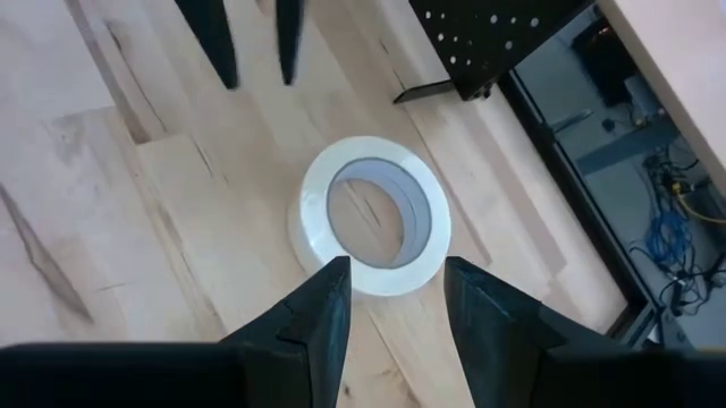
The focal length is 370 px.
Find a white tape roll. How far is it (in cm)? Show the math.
Position in the image: (364, 158)
Opposite edges: (300, 188), (449, 245)
Size in pixels = sqrt((449 - 300)**2 + (245 - 188)**2) = 160 px
Physical size ~ 11.3 cm
Depth = focal length * physical size / size in pixels = 370 * 11.3 / 160 = 26.1 cm
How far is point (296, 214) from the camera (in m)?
0.234
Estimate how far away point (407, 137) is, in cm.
33.2
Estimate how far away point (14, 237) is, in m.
0.194
